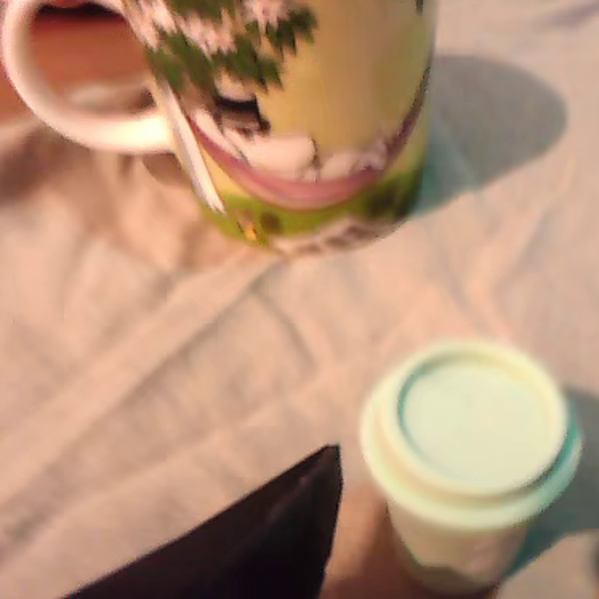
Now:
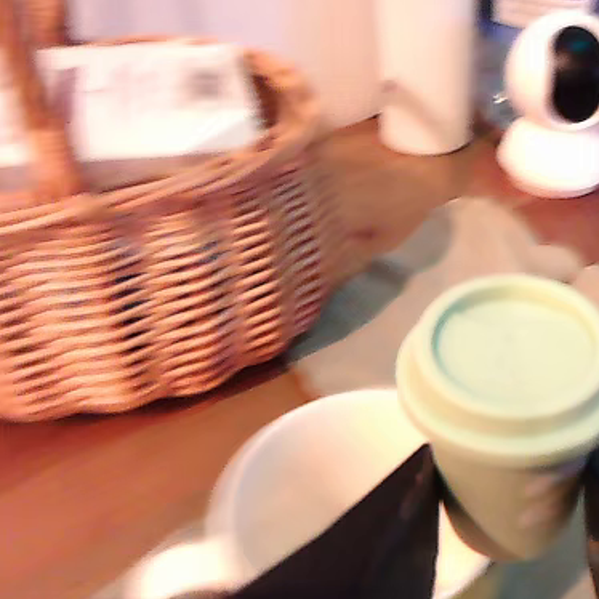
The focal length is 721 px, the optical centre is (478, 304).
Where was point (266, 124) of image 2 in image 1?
out of view
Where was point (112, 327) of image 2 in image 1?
out of view
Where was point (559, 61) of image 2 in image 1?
out of view
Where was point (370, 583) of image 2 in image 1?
on the gripper
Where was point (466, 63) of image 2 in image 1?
out of view
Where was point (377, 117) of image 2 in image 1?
out of view
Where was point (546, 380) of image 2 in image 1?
moved
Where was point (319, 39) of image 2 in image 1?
out of view
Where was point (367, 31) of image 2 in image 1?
out of view
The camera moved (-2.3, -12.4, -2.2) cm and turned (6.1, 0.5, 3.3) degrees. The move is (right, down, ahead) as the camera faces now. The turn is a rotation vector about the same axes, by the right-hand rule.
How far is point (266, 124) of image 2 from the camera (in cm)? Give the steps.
In image 1: out of view, so can't triangulate
Depth by eye: about 34.5 cm
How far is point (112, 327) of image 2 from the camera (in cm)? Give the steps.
In image 1: out of view, so can't triangulate
Depth by eye: about 28.1 cm
